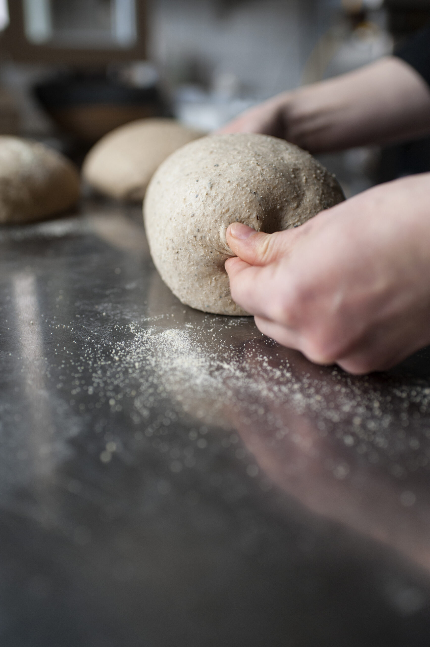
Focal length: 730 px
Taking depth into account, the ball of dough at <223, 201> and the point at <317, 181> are 8 centimetres apart.
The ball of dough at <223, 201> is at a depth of 49 centimetres.
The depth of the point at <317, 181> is 52 centimetres.
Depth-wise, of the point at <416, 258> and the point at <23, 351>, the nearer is the point at <416, 258>.
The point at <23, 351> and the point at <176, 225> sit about 14 centimetres from each other.
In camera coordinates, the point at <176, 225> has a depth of 51 centimetres.
